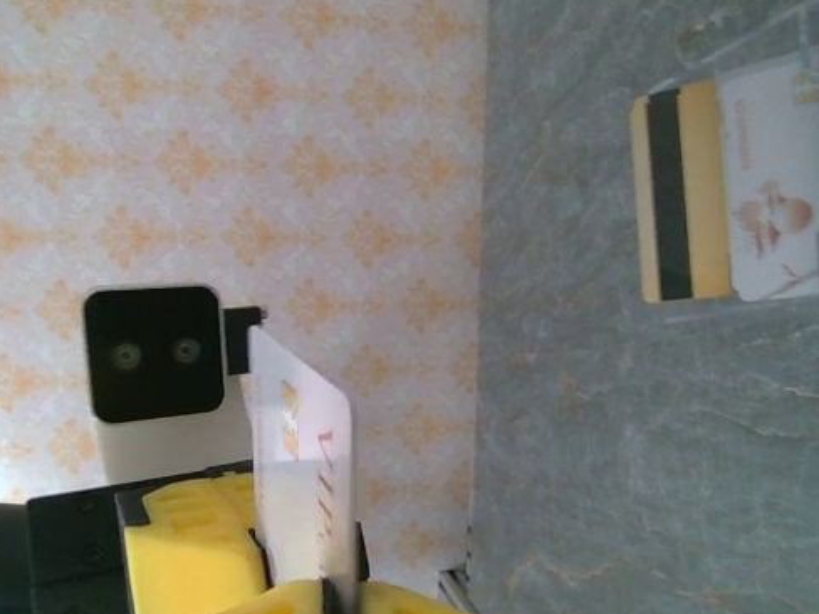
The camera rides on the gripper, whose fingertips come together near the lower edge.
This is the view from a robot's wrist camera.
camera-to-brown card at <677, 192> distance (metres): 0.27
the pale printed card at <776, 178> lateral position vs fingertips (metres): 0.16 to the right
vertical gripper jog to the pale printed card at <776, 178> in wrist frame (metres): 0.03 up
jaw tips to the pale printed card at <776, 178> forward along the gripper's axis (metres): 0.17
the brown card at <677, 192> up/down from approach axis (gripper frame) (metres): 0.02 up
